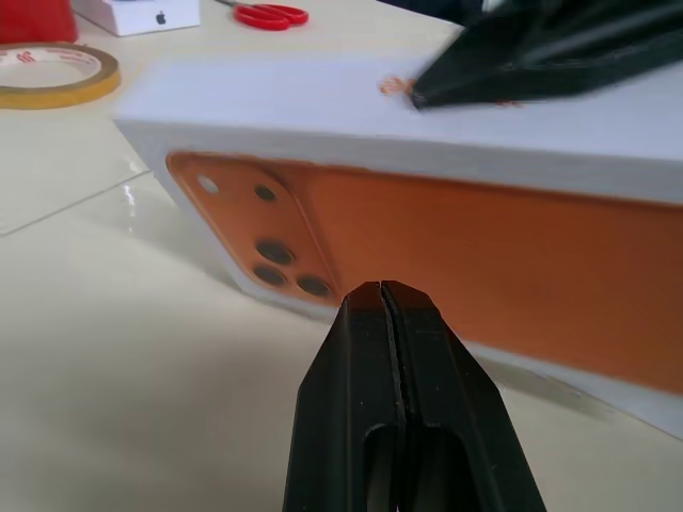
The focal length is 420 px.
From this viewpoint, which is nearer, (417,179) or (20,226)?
(417,179)

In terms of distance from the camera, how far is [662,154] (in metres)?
0.07

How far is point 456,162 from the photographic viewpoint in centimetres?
9.1

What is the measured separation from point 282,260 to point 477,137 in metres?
0.09

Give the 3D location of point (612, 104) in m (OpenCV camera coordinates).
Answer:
(0.055, -0.031, 0.084)

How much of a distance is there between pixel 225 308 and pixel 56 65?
0.32 meters

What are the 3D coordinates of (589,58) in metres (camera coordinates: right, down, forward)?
(0.049, -0.040, 0.083)

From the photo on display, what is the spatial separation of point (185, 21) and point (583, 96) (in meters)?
0.49

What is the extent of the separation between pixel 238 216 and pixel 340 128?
0.193 feet

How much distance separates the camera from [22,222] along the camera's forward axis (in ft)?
0.70

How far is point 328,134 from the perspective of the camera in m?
0.10

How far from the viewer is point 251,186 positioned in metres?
0.13

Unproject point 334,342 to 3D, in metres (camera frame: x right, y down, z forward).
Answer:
(-0.001, 0.014, 0.072)

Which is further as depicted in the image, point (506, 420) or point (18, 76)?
point (18, 76)

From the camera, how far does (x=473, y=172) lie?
8.8 cm

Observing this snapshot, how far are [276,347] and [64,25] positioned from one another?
15.92 inches

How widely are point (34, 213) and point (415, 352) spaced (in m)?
0.23

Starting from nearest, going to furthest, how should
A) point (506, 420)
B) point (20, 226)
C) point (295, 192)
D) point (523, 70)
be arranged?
1. point (506, 420)
2. point (523, 70)
3. point (295, 192)
4. point (20, 226)

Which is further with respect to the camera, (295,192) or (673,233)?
(295,192)

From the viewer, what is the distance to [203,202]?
0.14 m

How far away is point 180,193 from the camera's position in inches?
5.72

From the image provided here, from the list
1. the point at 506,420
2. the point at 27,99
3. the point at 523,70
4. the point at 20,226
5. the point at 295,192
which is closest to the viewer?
the point at 506,420

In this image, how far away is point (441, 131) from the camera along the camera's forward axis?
9.0 centimetres
